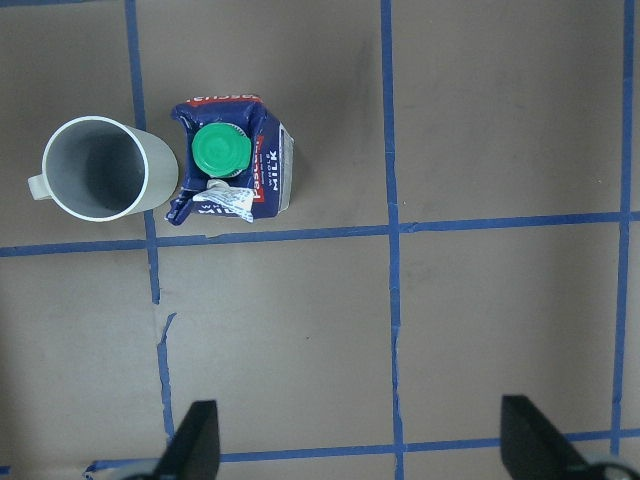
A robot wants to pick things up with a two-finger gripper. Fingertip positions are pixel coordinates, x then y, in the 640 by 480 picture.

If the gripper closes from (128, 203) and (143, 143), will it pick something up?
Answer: No

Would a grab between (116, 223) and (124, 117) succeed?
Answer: Yes

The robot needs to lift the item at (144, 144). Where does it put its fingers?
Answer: [[109, 115], [113, 222]]

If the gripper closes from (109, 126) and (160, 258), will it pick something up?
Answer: No

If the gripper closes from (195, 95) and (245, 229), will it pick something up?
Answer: Yes

